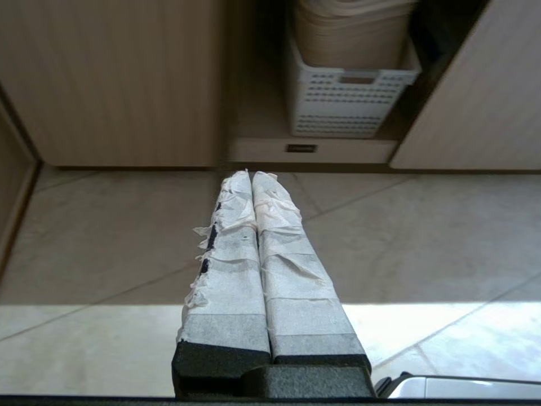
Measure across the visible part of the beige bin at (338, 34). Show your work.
True size ≈ 22.5 cm
Edge pixels: (295, 34), (406, 34)
Apparent size = 406 - 295 = 111 px
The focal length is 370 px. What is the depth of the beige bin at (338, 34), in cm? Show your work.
Depth = focal length * true size / apparent size = 370 * 22.5 / 111 = 75.0 cm
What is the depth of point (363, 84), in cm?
78.7
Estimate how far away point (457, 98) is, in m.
0.733
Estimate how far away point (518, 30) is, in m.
0.612
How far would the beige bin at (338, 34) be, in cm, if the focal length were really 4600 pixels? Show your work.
Depth = focal length * true size / apparent size = 4600 * 22.5 / 111 = 932.4 cm
